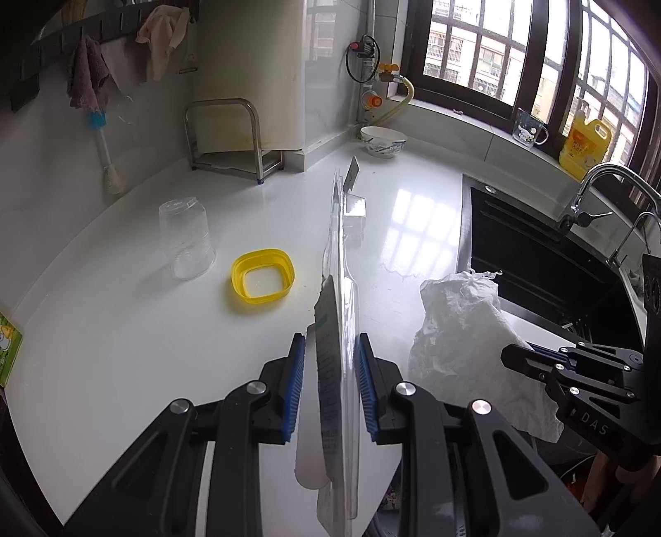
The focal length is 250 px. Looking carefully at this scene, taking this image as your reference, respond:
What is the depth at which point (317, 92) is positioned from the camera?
1.377 feet

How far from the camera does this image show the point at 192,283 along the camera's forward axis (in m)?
0.286

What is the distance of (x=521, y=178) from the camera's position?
0.535 metres

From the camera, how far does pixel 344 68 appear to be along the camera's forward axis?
1.501 ft

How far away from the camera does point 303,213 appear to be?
1.283 feet

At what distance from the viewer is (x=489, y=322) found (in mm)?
161

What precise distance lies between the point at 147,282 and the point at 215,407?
29.6 centimetres

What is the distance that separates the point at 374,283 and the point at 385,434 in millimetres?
247

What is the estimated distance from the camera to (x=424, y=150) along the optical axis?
62.9 cm

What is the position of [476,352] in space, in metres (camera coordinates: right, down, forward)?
(0.112, 0.058, 0.165)

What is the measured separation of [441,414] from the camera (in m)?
0.068

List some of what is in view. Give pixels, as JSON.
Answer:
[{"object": "yellow plastic ring", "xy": [262, 275]}, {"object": "upturned clear cup", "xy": [188, 242]}, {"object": "clear plastic blister pack", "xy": [338, 313]}]

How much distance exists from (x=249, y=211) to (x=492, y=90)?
33.26 inches

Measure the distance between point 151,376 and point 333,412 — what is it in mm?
220

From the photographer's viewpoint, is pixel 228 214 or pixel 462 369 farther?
pixel 228 214

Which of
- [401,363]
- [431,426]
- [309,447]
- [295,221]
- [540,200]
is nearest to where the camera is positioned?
[431,426]

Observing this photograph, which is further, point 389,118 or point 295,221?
point 389,118

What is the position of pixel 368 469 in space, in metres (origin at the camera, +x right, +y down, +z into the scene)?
(0.032, 0.164, 0.168)
